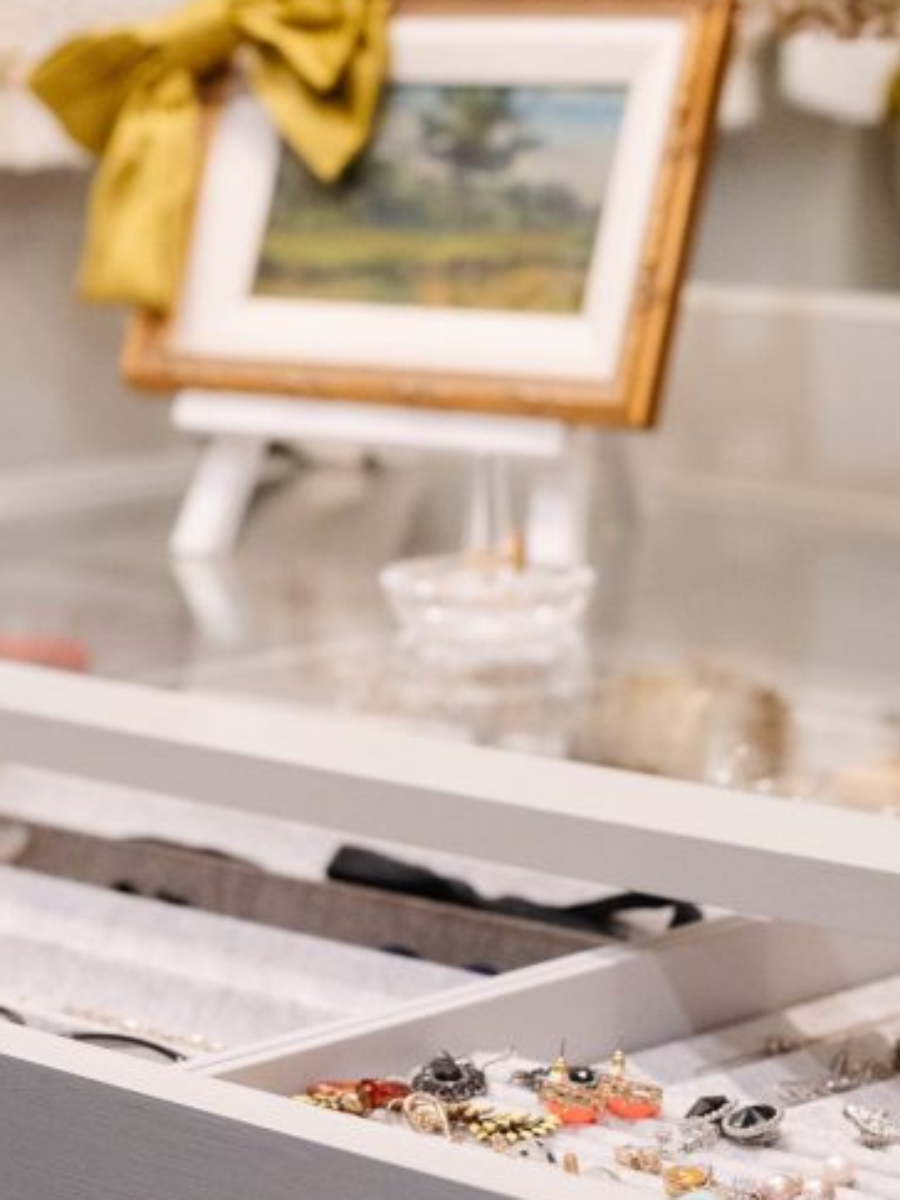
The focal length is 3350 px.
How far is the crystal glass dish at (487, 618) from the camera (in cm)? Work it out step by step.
Opposite edges: (384, 601), (591, 601)
True size ≈ 9.6 cm
Size in the image = 591 − 384 = 207 px
Distance = focal length × true size / size in the image = 3350 × 9.6 / 207 = 155.4 cm
